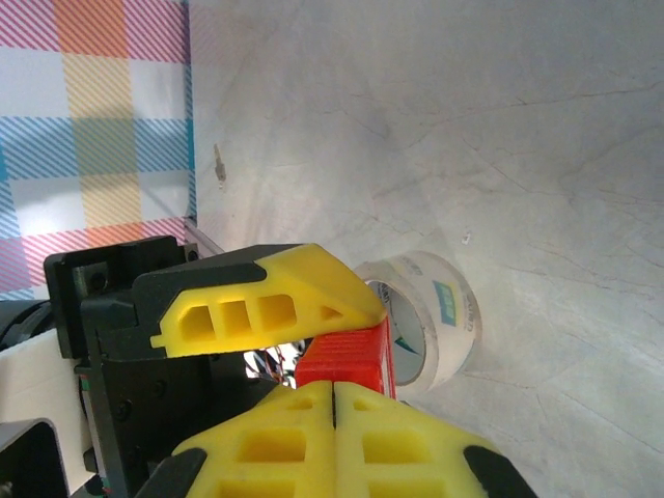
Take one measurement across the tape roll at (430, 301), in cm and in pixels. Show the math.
Actual span: about 9.3 cm
Opposite edges: (404, 253), (447, 379)
Span in pixels = sqrt((447 - 404)^2 + (379 - 253)^2) = 133 px
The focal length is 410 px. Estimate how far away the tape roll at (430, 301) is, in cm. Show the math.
Depth = focal length * actual span / span in pixels = 410 * 9.3 / 133 = 28.7 cm
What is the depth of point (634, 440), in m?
0.22
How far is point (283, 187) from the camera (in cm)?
46.1
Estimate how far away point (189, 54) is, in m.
0.66
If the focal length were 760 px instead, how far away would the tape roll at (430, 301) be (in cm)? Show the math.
Depth = focal length * actual span / span in pixels = 760 * 9.3 / 133 = 53.1 cm
